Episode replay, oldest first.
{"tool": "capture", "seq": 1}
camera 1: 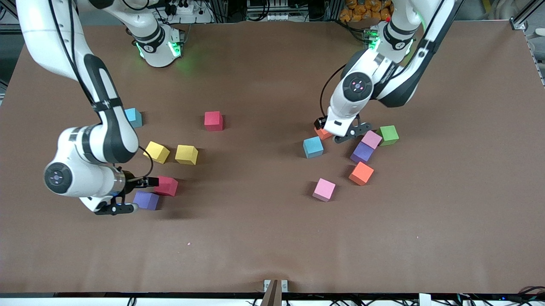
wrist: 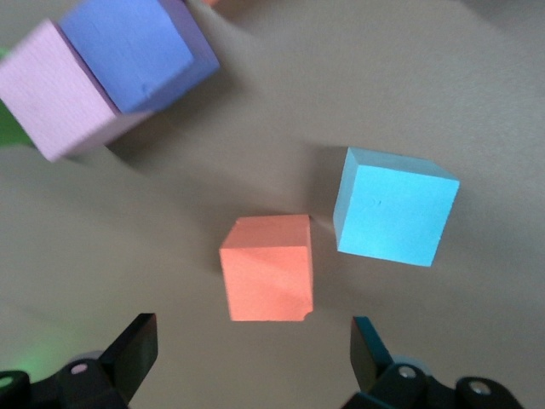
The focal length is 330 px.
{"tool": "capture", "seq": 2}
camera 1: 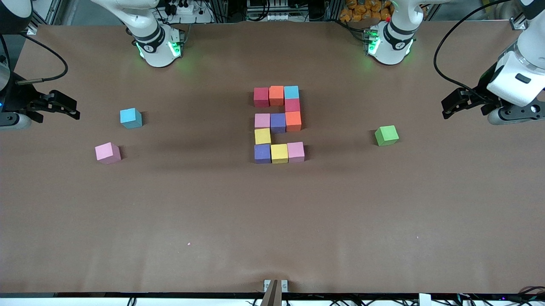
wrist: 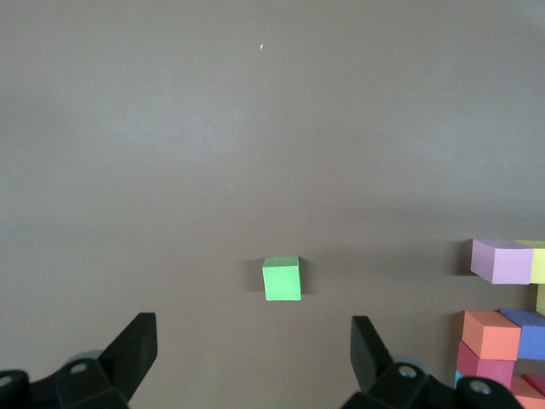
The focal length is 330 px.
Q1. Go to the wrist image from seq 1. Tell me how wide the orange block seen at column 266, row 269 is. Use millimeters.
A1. 61 millimeters

